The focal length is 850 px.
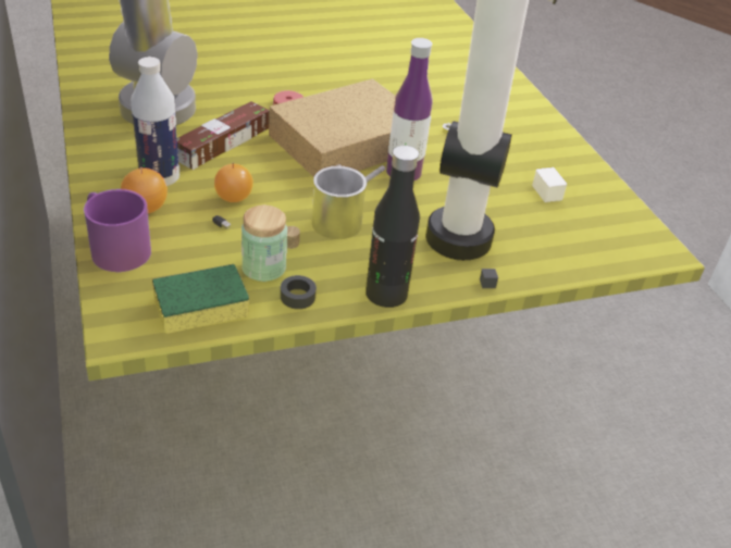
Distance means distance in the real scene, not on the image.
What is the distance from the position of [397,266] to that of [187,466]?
991mm

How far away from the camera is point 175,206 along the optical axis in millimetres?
1301

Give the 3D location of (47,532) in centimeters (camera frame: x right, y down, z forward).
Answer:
(-52.5, 42.7, 137.6)

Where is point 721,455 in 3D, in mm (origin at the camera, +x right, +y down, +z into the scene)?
(843, 429, 2058)

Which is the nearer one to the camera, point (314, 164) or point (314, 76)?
point (314, 164)

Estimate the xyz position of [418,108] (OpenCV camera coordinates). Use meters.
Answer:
(0.081, -0.256, 1.314)

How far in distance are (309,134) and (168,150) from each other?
0.232 meters

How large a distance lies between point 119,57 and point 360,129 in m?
0.427

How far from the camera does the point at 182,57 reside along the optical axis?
1.426 metres

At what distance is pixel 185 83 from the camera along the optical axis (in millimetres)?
1462

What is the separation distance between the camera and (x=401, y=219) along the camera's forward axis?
3.522 ft

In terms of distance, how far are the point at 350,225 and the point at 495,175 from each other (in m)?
0.231

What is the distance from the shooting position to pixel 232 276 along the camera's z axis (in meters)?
1.134

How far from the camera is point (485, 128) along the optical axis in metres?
1.121

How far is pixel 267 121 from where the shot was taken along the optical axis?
4.851ft

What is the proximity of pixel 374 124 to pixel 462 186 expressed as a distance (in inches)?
11.20

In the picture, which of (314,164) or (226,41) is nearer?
(314,164)

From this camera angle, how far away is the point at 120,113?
4.902 ft

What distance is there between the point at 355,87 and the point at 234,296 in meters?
0.567

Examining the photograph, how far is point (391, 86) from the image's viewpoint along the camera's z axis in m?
1.648
